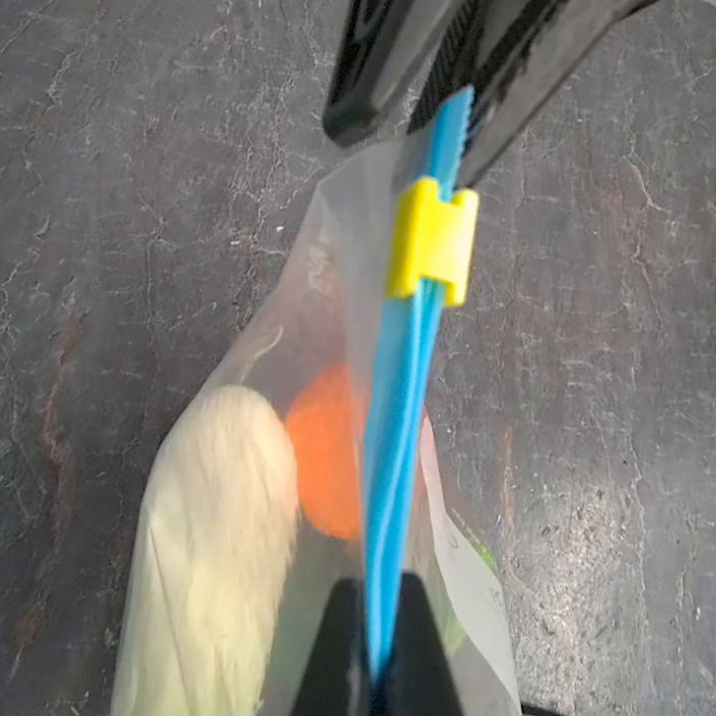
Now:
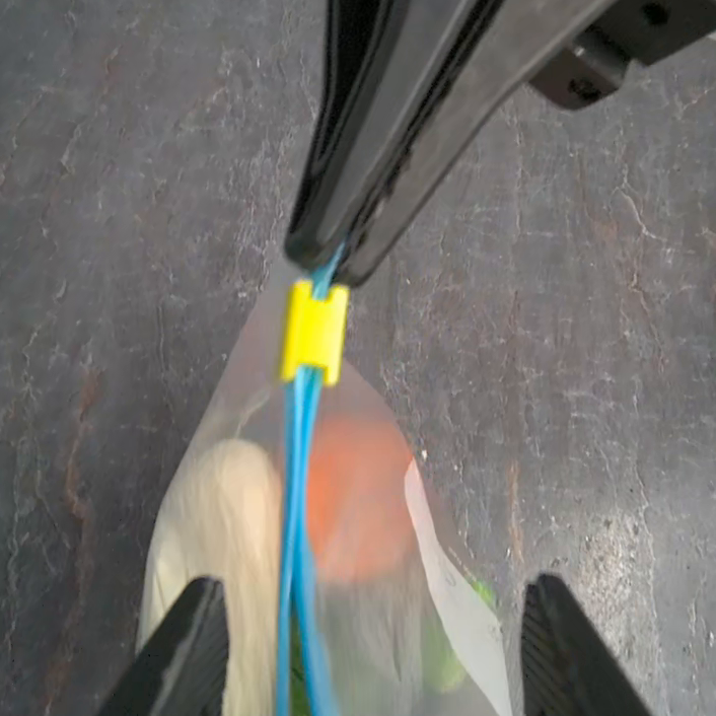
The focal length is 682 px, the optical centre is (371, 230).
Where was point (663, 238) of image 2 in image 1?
[668, 211]
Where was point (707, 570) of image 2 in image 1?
[697, 545]
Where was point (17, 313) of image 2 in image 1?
out of view
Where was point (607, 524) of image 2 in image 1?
[600, 495]
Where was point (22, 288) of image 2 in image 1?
[3, 222]
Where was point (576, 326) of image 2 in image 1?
[577, 294]
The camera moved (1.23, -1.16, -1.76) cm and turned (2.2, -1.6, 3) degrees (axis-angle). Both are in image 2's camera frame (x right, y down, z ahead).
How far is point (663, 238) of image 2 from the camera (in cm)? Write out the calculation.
Match in image 1: (668, 211)
Lens distortion: small
Corrected for the turn = (668, 211) rotated by (-2.2, 1.6, -3) degrees = (690, 221)
Shift in x = 690 - 663 = 27 px
Pixels from centre = 690 - 371 = 319 px
Depth = (focal length * move right - pixels from centre * move ahead) / shift = (682 * 1.23 - 319 * (-1.76)) / 27 = (838.86 - (-561.44)) / 27 = 1400.3 / 27 = 51.9 cm
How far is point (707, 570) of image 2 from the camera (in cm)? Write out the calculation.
Match in image 1: (697, 545)
Lens distortion: small, but non-square pixels can throw off triangulation
Depth ≈ 41.7 cm
